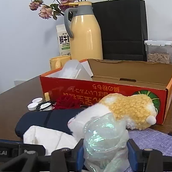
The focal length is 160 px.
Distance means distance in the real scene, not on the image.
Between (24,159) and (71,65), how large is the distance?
322 mm

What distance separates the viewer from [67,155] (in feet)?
0.302

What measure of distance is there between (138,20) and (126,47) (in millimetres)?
134

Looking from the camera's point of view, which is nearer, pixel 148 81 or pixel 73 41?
pixel 148 81

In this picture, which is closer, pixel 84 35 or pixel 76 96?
pixel 76 96

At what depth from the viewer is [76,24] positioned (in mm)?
613

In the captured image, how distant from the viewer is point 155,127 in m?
0.257

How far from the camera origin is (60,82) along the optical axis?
37.4 cm

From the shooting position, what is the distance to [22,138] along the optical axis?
271mm

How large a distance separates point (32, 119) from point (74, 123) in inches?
4.39

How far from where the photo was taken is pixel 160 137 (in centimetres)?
19.4

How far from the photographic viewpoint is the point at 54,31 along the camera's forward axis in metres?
1.007

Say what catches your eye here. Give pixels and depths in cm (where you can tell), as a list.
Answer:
- clear plastic container (75, 71)
- yellow jug (85, 37): 61.8 cm
- open red cardboard box (106, 92)
- purple cloth (159, 141): 18.5 cm
- crumpled clear plastic bag (104, 143)

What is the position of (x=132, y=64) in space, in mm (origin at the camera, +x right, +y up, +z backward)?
(146, 73, -489)

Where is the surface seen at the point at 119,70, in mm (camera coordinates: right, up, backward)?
(112, 55, -524)

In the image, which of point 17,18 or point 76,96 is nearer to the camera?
point 76,96

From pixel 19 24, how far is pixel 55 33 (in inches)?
17.14

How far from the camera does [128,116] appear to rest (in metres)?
0.220
